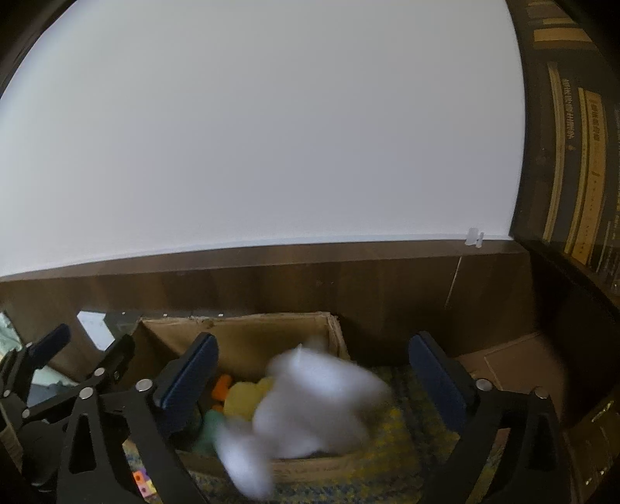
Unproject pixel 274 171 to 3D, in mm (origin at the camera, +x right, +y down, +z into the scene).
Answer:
(-41, -99, 234)

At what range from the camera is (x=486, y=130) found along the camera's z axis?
20.9 cm

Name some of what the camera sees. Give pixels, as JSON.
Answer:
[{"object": "white soft toy", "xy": [314, 403]}, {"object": "dark bookcase", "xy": [574, 155]}]

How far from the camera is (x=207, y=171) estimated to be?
227 millimetres

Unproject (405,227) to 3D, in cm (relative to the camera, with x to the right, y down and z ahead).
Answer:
(11.1, -4.7, 27.3)

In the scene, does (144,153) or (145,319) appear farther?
(145,319)

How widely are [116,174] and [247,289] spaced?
23.2 centimetres

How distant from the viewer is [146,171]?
8.50 inches

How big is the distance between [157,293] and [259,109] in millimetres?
241

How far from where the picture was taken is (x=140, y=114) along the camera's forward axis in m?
0.18

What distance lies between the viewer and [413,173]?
0.24 m

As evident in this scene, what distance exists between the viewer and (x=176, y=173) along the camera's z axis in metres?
0.22

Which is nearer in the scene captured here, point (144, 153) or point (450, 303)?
point (144, 153)

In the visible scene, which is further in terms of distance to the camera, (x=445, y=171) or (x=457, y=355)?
(x=457, y=355)

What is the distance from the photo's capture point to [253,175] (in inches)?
9.22

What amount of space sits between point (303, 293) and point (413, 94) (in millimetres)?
254

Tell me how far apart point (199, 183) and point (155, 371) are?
23.9 cm

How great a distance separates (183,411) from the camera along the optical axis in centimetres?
6.7
